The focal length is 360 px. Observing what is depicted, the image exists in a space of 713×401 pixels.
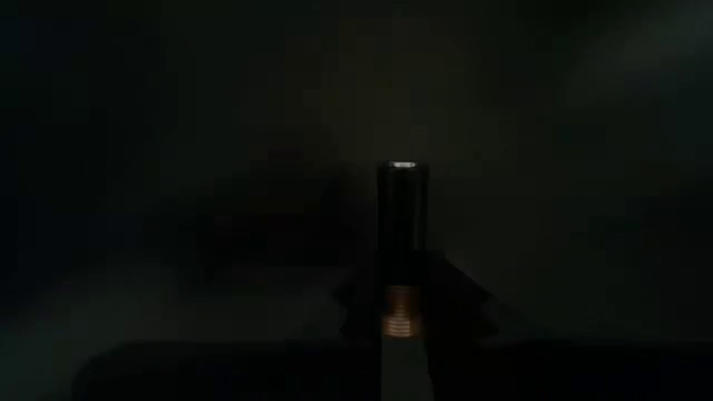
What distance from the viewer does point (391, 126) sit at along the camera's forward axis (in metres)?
0.15

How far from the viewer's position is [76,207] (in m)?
0.13

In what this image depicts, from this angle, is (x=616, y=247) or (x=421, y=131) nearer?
(x=421, y=131)

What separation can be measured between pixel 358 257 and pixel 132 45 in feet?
0.37

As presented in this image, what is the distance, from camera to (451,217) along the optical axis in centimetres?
15.5

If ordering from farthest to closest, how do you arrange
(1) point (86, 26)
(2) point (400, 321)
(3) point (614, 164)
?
1. (3) point (614, 164)
2. (1) point (86, 26)
3. (2) point (400, 321)

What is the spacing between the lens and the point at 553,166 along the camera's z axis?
162mm

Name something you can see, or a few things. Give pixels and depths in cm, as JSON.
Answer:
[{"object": "dark battery", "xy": [401, 241], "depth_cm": 9.9}]

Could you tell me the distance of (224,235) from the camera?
137 mm

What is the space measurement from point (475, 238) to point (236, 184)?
0.335ft

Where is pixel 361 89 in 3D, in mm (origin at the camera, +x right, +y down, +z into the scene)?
(1, -45, 142)

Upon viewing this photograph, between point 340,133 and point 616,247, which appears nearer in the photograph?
point 340,133

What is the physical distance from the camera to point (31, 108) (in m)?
0.12

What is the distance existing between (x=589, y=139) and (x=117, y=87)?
0.20m

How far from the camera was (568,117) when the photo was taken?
0.16 meters

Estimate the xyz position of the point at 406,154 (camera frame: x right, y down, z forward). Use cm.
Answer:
(1.9, -2.0, 14.8)

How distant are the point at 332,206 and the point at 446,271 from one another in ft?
0.21

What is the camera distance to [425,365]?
0.517 feet
